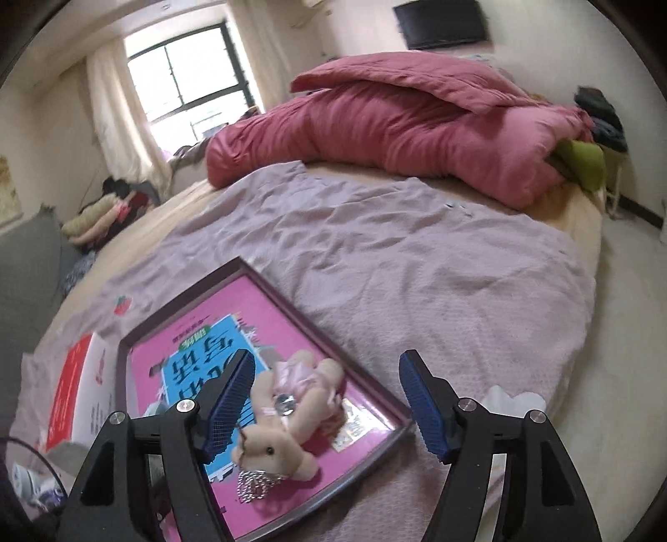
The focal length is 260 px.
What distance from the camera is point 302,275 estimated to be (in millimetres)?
308

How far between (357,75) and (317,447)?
26.45 inches

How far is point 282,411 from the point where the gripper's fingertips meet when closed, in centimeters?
6.1

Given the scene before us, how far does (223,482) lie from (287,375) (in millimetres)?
104

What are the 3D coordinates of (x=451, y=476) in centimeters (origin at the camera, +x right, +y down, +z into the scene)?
(3.1, 4.8, 4.6)

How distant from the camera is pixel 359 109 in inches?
19.21

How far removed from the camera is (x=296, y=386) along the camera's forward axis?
16.3 cm

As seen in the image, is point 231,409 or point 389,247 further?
point 389,247

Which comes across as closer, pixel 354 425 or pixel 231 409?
pixel 231 409

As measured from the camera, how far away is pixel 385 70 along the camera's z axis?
384mm

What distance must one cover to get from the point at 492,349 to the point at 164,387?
32.1cm

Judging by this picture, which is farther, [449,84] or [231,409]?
[449,84]

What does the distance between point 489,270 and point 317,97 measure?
71.2 centimetres

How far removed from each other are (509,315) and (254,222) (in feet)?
1.555

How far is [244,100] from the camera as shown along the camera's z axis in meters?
2.839

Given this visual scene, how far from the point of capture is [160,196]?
2.113 m

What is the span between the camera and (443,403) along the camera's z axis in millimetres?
75

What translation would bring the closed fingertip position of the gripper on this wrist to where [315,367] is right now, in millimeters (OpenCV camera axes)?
(-11, 22, 50)

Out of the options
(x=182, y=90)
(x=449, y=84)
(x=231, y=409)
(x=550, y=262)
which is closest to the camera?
(x=231, y=409)

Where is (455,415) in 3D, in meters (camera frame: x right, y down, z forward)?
(0.041, 0.042, 0.069)

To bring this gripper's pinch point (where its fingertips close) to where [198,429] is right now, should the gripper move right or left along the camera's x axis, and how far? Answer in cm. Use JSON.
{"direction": "left", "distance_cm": 4.2}

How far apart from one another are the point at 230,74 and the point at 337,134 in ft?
11.513

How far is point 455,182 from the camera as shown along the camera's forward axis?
40.7 centimetres

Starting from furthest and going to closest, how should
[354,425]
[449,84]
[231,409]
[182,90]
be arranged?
[182,90], [449,84], [354,425], [231,409]

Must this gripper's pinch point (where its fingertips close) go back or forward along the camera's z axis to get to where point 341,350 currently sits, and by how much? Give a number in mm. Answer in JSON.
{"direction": "forward", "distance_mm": 48}

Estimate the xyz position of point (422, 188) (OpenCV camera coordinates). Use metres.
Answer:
(0.148, -0.155, 0.371)

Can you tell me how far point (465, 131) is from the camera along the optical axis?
29.7 cm
